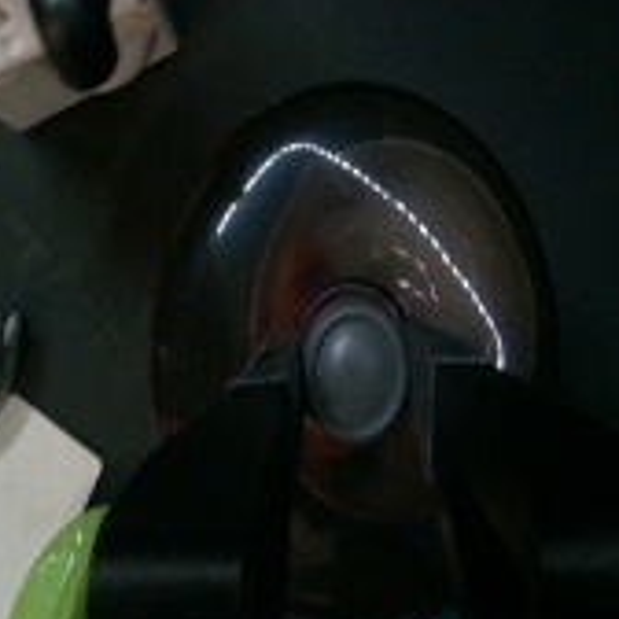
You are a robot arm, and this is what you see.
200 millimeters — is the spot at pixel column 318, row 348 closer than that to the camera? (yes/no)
Yes
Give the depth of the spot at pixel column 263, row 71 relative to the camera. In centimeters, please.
About 25.0 centimeters.
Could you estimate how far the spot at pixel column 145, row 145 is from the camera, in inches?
Depth: 9.8 inches.
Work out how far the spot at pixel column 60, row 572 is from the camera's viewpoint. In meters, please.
0.228 meters, roughly.
